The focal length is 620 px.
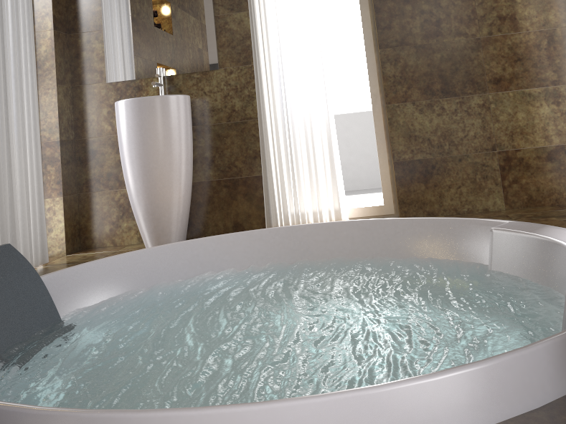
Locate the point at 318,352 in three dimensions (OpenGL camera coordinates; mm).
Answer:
(83, -309, -1528)

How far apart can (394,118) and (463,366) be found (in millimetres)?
3016

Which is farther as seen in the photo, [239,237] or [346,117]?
[346,117]

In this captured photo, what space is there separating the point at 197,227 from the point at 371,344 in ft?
8.86

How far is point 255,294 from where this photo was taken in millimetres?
2133

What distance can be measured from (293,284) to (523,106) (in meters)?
2.30

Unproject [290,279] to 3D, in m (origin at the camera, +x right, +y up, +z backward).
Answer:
(0.03, -0.22, -2.26)

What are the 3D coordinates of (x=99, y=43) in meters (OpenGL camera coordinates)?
(-1.24, 1.12, -4.07)

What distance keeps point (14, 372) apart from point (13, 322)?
0.30 m

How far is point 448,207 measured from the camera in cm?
389

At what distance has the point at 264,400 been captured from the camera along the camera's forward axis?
1314mm

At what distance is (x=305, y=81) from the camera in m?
3.87

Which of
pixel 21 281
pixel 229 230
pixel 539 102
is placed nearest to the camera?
pixel 21 281

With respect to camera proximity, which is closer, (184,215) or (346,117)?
(184,215)

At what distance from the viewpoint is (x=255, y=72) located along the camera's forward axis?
3.90 metres

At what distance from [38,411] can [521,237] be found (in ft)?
4.82

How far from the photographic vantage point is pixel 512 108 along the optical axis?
376 centimetres

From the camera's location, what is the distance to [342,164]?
6.51 metres

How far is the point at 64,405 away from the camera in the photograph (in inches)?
54.9

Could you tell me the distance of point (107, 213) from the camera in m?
4.20

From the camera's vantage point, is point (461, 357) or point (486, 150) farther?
point (486, 150)

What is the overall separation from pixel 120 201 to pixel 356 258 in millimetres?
2144

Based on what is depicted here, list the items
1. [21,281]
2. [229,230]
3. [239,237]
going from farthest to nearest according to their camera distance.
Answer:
[229,230]
[239,237]
[21,281]
